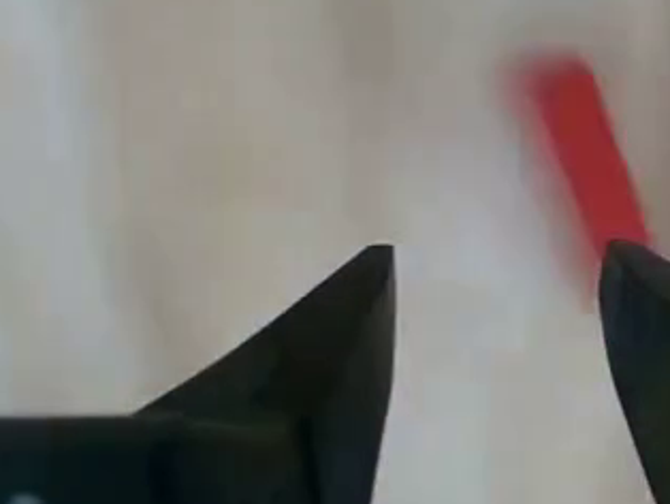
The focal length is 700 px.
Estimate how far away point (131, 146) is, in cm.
18.8
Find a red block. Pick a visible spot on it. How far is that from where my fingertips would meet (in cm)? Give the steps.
Where the fingertips would meet: at (495, 274), depth ~ 10.9 cm
Red block: at (583, 174), depth ~ 20.1 cm
Ahead = object depth - fingertip depth = 20.1 - 10.9 = 9.2 cm
Right of the fingertips ~ 3.4 cm
Down from the fingertips ~ -1.3 cm
Straight-line distance = sqrt(ahead**2 + right**2 + down**2) = sqrt(9.2**2 + 3.4**2 + (-1.3)**2) = 9.9 cm
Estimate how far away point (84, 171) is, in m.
0.19
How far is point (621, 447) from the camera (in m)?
0.25
